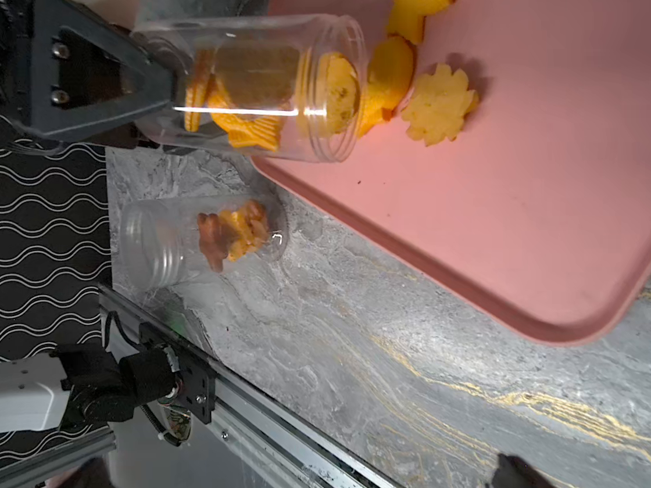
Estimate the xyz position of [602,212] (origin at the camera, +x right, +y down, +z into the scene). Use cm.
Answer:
(13.6, -1.4, 20.0)

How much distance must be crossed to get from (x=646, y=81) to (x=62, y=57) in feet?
0.944

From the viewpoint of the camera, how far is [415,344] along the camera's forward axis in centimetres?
27.9

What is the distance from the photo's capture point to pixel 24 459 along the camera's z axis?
2.135 ft

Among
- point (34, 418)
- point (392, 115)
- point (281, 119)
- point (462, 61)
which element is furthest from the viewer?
point (34, 418)

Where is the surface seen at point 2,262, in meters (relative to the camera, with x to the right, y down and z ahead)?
(-0.531, 0.029, 0.613)

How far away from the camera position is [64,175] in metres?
0.664

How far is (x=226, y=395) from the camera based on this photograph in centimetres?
45.5

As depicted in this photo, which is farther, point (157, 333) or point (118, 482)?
point (118, 482)

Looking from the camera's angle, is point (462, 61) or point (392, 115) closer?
point (462, 61)

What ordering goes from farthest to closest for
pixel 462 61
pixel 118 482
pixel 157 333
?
pixel 118 482
pixel 157 333
pixel 462 61

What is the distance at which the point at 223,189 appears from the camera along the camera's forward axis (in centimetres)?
42.7

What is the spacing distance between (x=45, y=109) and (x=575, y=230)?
0.938 ft

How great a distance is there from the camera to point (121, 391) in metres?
0.448

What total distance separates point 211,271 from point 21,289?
0.526 m

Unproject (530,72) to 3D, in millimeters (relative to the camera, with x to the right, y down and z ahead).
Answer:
(108, -84, 215)

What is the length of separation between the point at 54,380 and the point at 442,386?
1.304 feet

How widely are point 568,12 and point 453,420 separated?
0.751 ft

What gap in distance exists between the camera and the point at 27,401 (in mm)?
370

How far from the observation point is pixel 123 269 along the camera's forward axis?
2.114 feet

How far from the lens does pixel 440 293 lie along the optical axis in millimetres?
263

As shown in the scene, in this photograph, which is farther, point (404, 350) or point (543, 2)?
point (404, 350)

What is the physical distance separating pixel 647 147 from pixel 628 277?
2.24 inches
